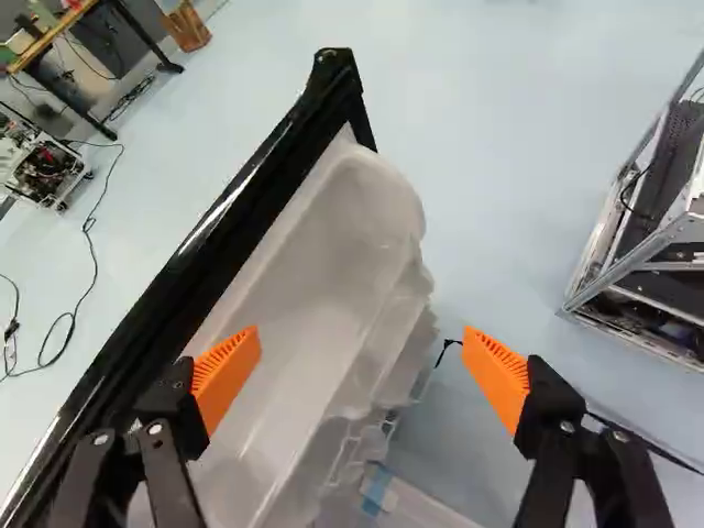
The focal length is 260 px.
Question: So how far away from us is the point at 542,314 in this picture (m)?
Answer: Its depth is about 0.800 meters.

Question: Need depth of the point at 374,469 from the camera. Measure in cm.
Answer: It's roughly 73.7 centimeters from the lens.

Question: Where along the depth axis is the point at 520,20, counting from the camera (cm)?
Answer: 135.1 centimeters from the camera.

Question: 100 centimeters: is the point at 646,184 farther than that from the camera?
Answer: no

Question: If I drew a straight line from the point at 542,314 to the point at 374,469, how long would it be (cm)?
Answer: Close to 67.6 centimeters.

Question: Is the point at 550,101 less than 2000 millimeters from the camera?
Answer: yes

